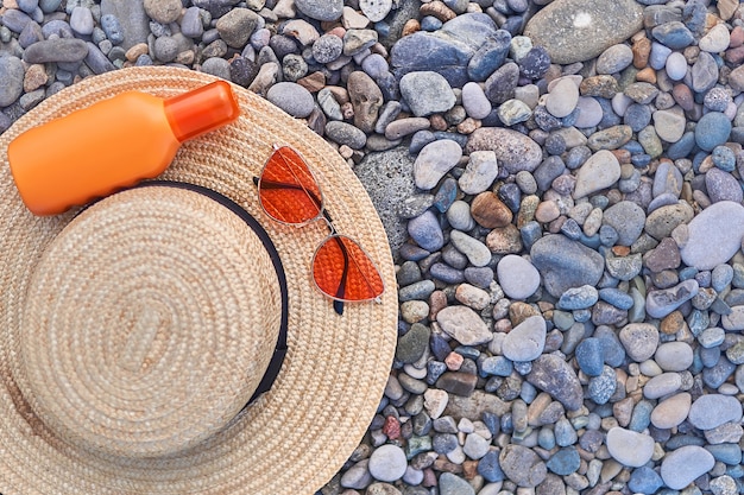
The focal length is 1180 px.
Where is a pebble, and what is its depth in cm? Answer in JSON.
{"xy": [443, 48], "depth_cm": 99.6}
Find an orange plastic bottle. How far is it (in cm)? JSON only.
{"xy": [111, 145], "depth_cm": 84.4}
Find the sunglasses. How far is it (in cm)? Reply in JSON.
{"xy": [308, 208], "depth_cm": 89.8}
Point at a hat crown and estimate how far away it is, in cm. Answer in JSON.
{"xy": [147, 324], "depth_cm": 81.5}
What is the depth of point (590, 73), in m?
1.018
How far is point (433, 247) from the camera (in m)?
0.995
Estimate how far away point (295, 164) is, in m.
0.899
